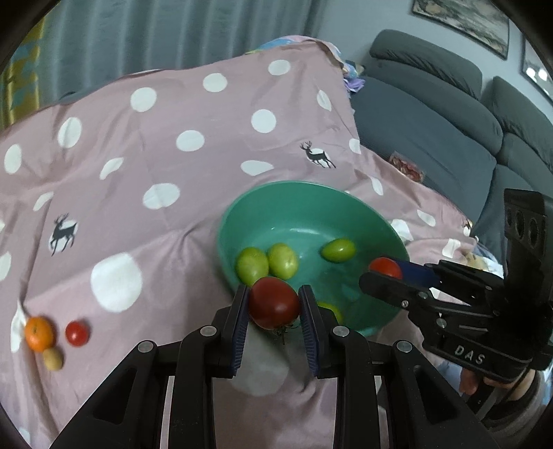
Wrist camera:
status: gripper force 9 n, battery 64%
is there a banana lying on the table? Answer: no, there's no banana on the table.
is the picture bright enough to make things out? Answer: yes, it's well lit
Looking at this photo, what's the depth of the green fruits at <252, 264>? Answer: Roughly 22.7 centimeters.
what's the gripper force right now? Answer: the gripper force is 9 n.
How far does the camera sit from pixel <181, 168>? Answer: Maybe 38.4 centimeters.
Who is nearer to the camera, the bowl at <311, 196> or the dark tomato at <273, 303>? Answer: Looks like the dark tomato.
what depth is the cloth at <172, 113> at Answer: The camera is 42.0 centimeters from the cloth at <172, 113>.
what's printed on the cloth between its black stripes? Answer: it has white spots, not black stripes
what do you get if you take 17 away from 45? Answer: 28
